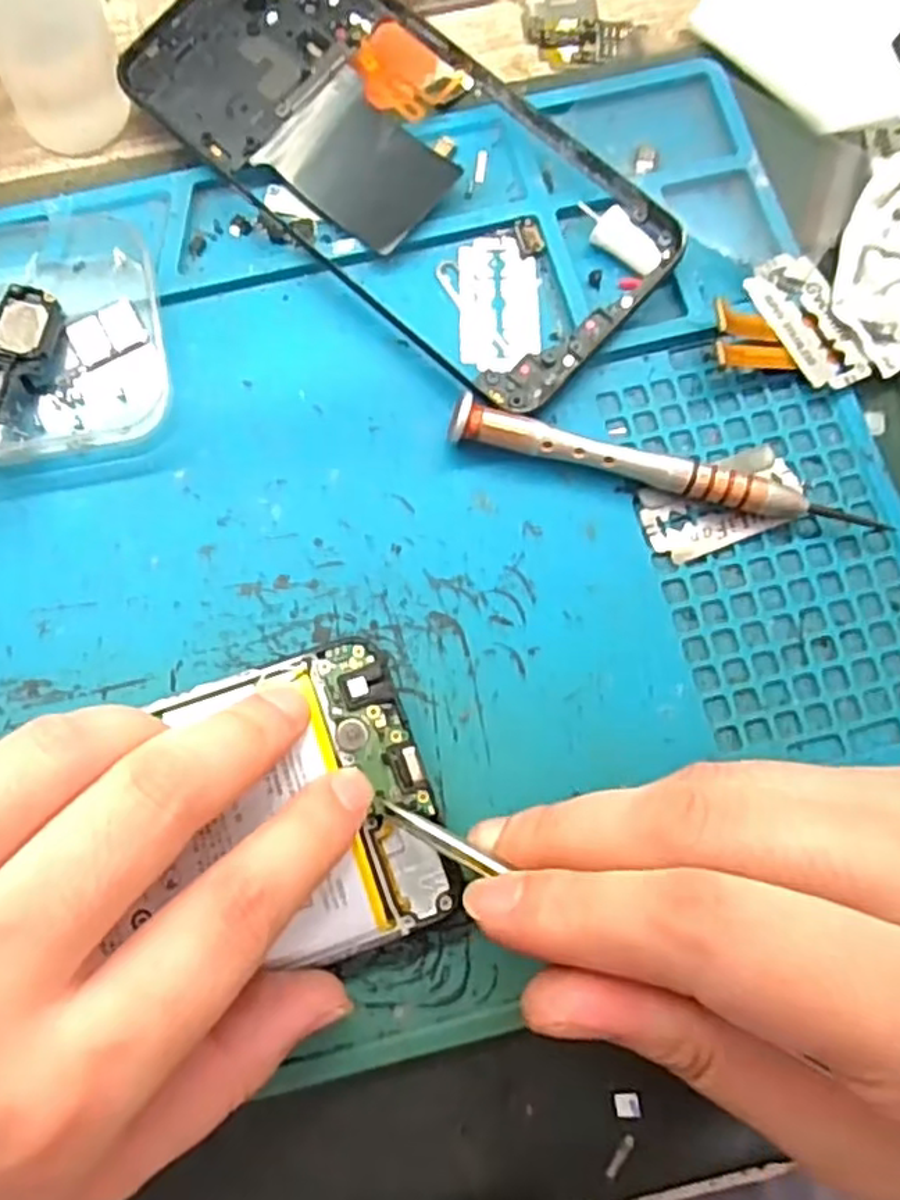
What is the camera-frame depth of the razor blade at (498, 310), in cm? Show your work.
Opposite edges: (500, 230), (500, 372)
True span across the view ≈ 4.1 cm
Apparent span = 372 − 230 = 142 px
Focal length ≈ 810 px
Depth = focal length × true span ÷ apparent span = 810 × 4.1 ÷ 142 = 23.4 cm
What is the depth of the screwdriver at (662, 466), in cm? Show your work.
Opposite edges: (453, 411), (888, 530)
True span across the view ≈ 12.0 cm
Apparent span = √((888 − 453)² + (530 − 411)²) = 451 px
Depth = focal length × true span ÷ apparent span = 810 × 12.0 ÷ 451 = 21.6 cm
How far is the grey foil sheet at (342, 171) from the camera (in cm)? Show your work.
Opposite edges: (296, 111), (416, 227)
True span across the view ≈ 4.9 cm
Apparent span = √((416 − 296)² + (227 − 111)²) = 167 px
Depth = focal length × true span ÷ apparent span = 810 × 4.9 ÷ 167 = 23.8 cm
